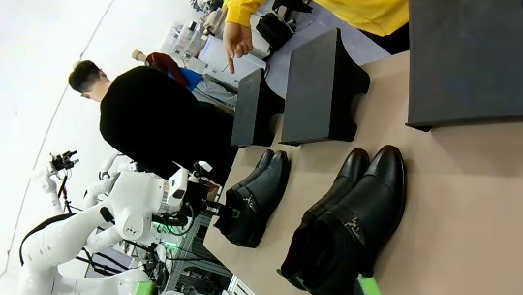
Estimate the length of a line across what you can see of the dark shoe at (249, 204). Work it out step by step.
True size ~ 25.0 cm
Opposite edges: (231, 241), (273, 155)
Apparent size = sqrt((273 - 231)**2 + (241 - 155)**2) = 96 px
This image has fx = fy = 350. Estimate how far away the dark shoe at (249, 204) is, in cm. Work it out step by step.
Distance = focal length * true size / apparent size = 350 * 25.0 / 96 = 91.1 cm
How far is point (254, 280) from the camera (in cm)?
84.9
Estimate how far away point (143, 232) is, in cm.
80.6
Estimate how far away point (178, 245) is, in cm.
218.6
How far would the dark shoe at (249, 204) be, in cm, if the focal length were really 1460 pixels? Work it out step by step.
Distance = focal length * true size / apparent size = 1460 * 25.0 / 96 = 380.2 cm
